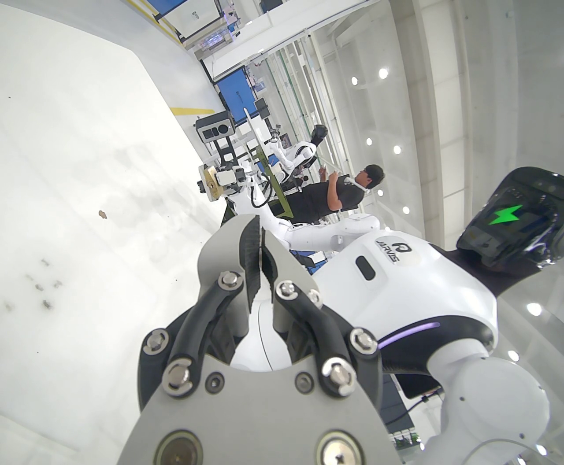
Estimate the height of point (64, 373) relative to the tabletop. It's 0.0in up.
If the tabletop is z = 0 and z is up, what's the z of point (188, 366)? It's 8.8in up.
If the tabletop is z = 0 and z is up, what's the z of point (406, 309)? Its height is 14.5in.
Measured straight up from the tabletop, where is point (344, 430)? It's 10.2in up.
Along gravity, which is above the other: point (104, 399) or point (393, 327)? It's point (393, 327).
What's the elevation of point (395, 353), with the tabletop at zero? It's 12.9in up.
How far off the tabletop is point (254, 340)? It's 2.8in up.
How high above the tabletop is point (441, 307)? Its height is 16.5in.
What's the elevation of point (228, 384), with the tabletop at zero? Its height is 9.2in.
